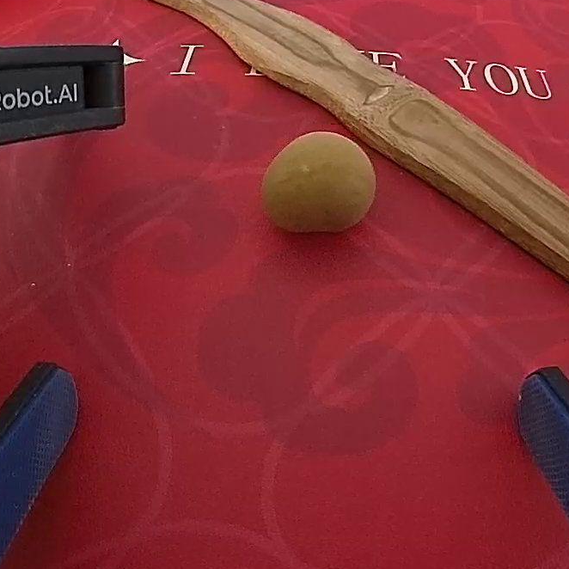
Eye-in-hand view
[INFO] the small round tan-green longan-like fruit width, estimated: 28 millimetres
[INFO] less depth (the long wavy wooden back-scratcher vs the small round tan-green longan-like fruit): the small round tan-green longan-like fruit
[INFO] the long wavy wooden back-scratcher at (461, 154) / the small round tan-green longan-like fruit at (315, 183) distance: 48 millimetres
